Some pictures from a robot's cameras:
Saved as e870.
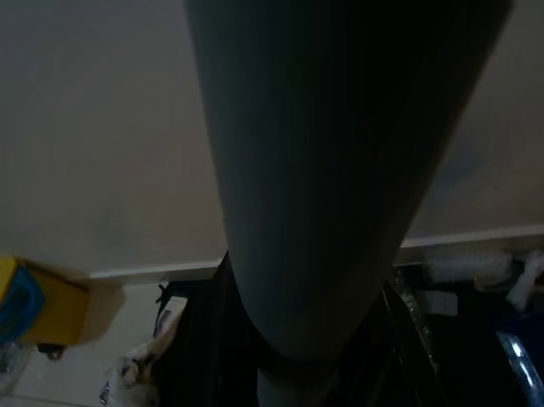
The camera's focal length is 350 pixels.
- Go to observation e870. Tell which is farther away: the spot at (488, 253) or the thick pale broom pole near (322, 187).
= spot at (488, 253)
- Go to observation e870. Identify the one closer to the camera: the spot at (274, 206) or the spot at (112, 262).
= spot at (274, 206)
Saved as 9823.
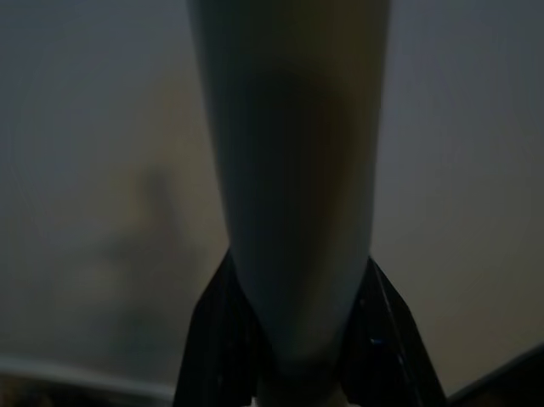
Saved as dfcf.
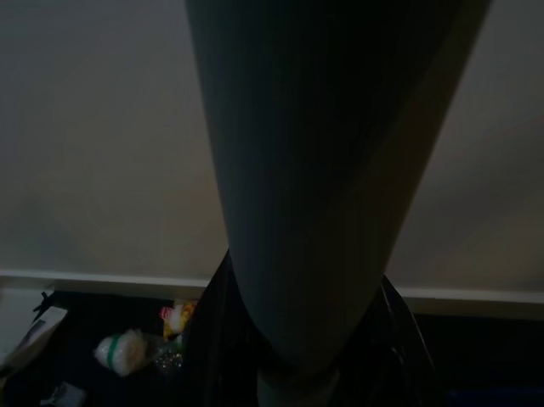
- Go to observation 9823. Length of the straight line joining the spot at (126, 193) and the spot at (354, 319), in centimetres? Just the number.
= 28.0
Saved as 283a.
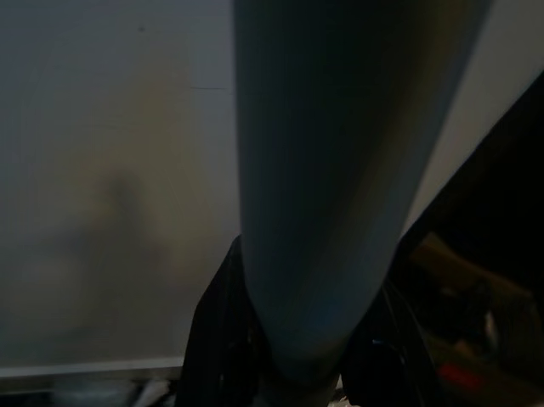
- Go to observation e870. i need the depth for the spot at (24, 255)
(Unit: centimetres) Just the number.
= 89.9
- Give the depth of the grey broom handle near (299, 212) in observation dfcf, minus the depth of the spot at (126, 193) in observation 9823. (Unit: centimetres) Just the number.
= -25.3
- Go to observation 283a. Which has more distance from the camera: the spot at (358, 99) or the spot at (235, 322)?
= spot at (235, 322)
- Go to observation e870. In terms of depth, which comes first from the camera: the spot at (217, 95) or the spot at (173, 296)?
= spot at (217, 95)
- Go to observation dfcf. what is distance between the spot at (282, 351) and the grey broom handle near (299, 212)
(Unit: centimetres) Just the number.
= 3.2
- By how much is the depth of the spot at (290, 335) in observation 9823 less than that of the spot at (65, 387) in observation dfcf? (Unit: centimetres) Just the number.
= 68.4
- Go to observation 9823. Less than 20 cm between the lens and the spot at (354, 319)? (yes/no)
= yes
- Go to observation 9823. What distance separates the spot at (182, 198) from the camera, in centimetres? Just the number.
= 30.5
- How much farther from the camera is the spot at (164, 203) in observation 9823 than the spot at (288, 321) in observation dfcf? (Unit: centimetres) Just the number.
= 24.8
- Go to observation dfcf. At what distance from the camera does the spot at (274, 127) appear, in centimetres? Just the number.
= 4.6
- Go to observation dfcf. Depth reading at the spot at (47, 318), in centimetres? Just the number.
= 83.3
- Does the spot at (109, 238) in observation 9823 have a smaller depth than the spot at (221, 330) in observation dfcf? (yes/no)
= no
